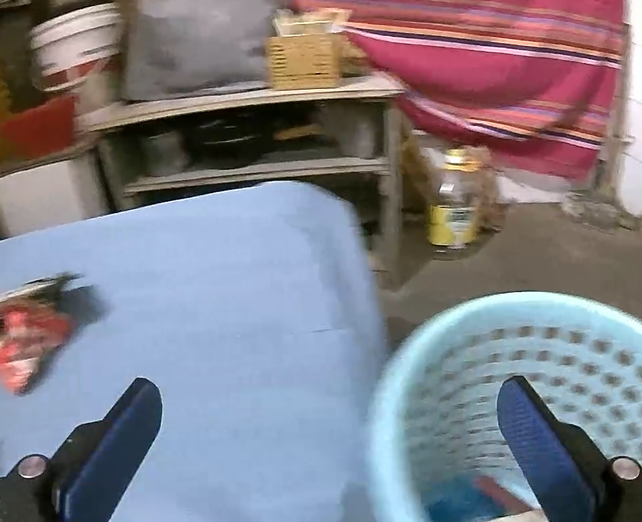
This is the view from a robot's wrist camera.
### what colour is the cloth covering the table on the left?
light blue

### The point at (x=267, y=165) is it farther from camera than the light blue basket near (x=558, y=323)? Return JSON.
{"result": true}

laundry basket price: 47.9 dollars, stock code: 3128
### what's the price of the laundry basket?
47.9 dollars

### How far is the point at (x=83, y=101) from me, looking through this camera (centimeters)? Return JSON.
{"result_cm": 99.4}

### Is the distance from the camera to the table near (x=206, y=309) smaller than the distance from the camera to the bottle near (x=452, y=206)? Return JSON.
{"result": true}

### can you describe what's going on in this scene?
a gripper is held over a cloth-covered table with a crumpled red packet on it, next to a plastic basket with a few things inside. behind them there's a wooden shelf unit with items on it, a striped cloth hanging up and a bottle on the floor.

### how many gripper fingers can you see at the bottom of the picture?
two

